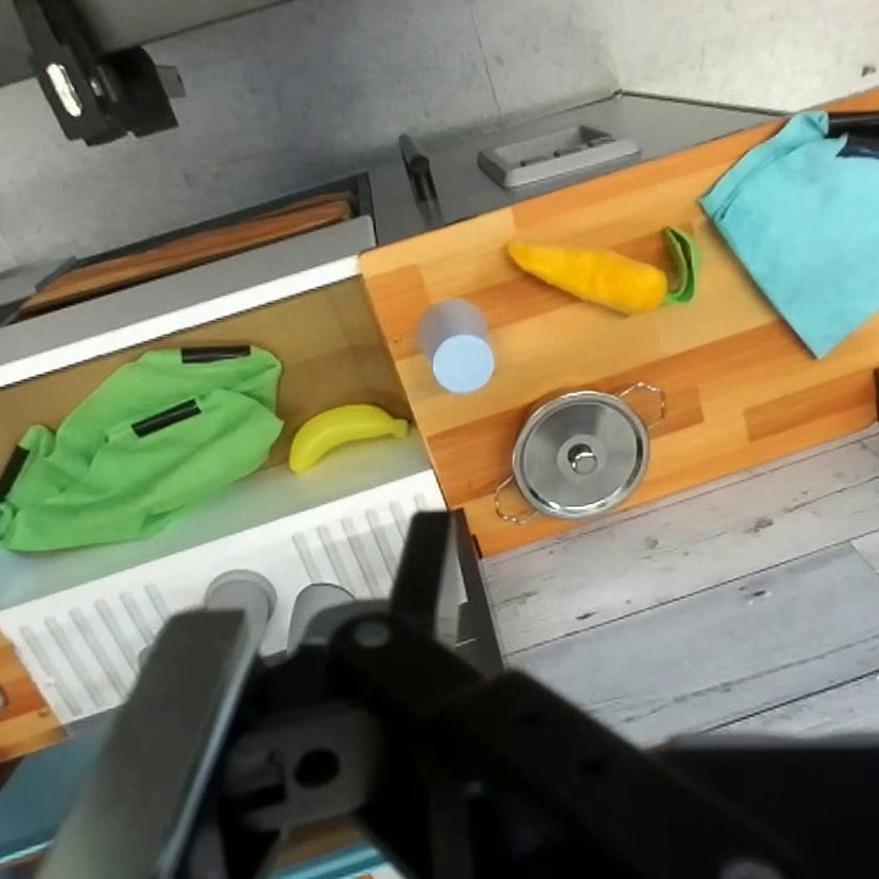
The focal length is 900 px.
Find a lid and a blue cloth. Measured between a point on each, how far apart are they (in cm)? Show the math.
Lid: pixel (580, 453), depth ≈ 65.8 cm
Blue cloth: pixel (835, 224), depth ≈ 61.5 cm
Offset in the image plane ≈ 23.5 cm
Depth offset = 65.8 - 61.5 = 4.3 cm
Straight-line distance = √(offset in the image plane² + depth offset²) = √(23.5² + 4.3²) = 23.9 cm
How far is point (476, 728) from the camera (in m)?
0.087
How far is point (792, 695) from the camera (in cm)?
47.5
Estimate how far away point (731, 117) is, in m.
0.654
